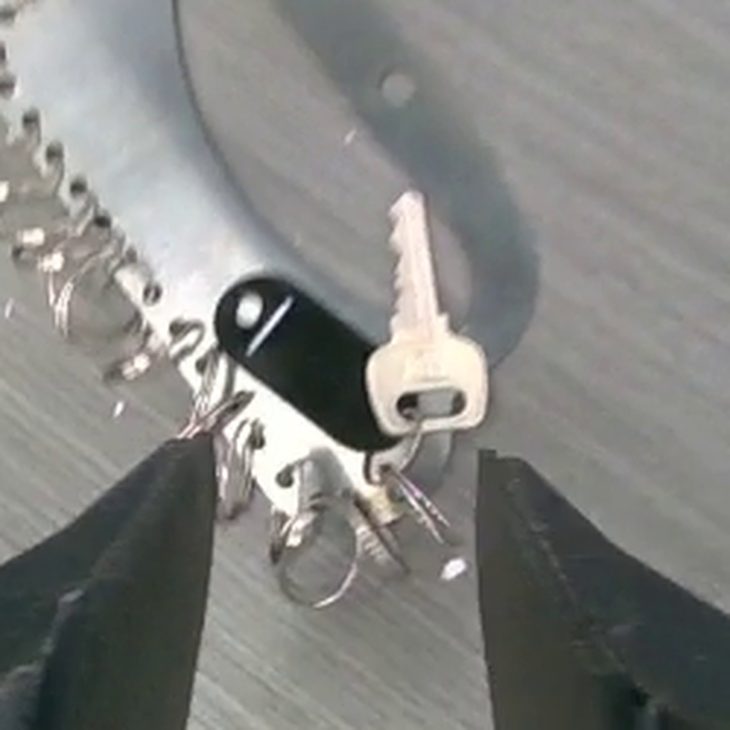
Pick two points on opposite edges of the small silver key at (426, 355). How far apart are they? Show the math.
Actual span ~ 4.5 cm
Edge pixels: (426, 220), (426, 430)
Span in pixels = 430 - 220 = 210 px
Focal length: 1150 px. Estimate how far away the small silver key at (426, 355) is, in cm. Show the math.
Distance = focal length * actual span / span in pixels = 1150 * 4.5 / 210 = 24.6 cm
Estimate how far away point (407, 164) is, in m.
0.250
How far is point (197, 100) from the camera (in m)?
0.258
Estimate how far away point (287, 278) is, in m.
0.250
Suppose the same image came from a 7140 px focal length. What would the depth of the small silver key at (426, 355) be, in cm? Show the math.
Distance = focal length * actual span / span in pixels = 7140 * 4.5 / 210 = 153.0 cm
